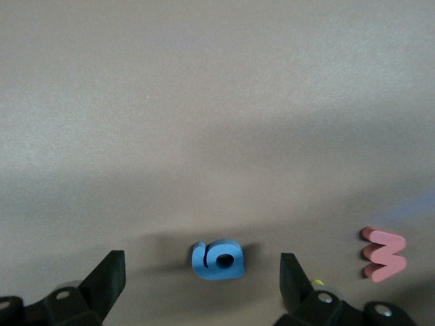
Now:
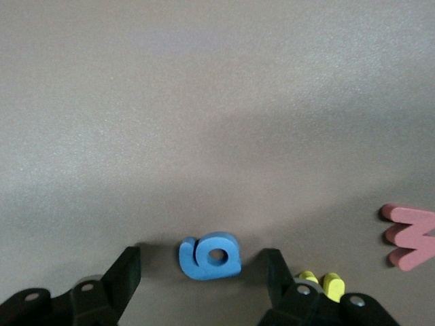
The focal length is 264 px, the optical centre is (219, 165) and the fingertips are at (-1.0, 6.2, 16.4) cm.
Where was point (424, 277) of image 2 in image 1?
[389, 288]
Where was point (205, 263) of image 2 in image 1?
[214, 265]
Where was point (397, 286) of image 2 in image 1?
[368, 294]
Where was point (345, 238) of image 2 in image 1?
[331, 252]
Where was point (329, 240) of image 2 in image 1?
[318, 252]
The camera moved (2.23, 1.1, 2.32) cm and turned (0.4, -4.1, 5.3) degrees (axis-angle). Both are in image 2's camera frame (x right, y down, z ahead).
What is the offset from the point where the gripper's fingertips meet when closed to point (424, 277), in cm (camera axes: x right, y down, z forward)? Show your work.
Match in image 1: (389, 288)
Lens distortion: small
Corrected for the turn = (389, 288) rotated by (-0.4, 4.1, -5.3) degrees = (429, 279)
Disparity in x = 429 - 424 = 5 px, too small to triangulate
Estimated depth ≈ 14.8 cm
Right of the camera = (x - centre x) * depth / focal length = (424 - 219) * 14.8 / 264 = 11.5 cm
Down from the camera = (y - centre y) * depth / focal length = (277 - 165) * 14.8 / 264 = 6.3 cm
From the fingertips = (right, down, depth) - fingertips = (11.5, 6.3, 14.8) - (-1.0, 6.2, 16.4) = (12.5, 0.1, -1.6) cm
If I closed now, would that point be between the fingertips? no
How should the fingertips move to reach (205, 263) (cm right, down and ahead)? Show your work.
Match in image 1: (214, 265)
Lens distortion: small
Corrected for the turn = (214, 265) rotated by (-0.4, 4.1, -5.3) degrees = (242, 267)
Disparity in x = 242 - 205 = 37 px
Pixels from centre = 242 - 219 = 23 px
Depth = (focal length * move right - pixels from centre * move ahead) / disparity = (264 * 2.23 - 23 * 2.32) / 37 = (588.72 - 53.36) / 37 = 535.36 / 37 = 14.5 cm
Right of the camera = (x - centre x) * depth / focal length = (205 - 219) * 14.5 / 264 = -0.8 cm
Down from the camera = (y - centre y) * depth / focal length = (263 - 165) * 14.5 / 264 = 5.4 cm
From the fingertips = (right, down, depth) - fingertips = (-0.8, 5.4, 14.5) - (-1.0, 6.2, 16.4) = (0.2, -0.8, -1.9) cm
If I closed now, would that point be between the fingertips? maybe
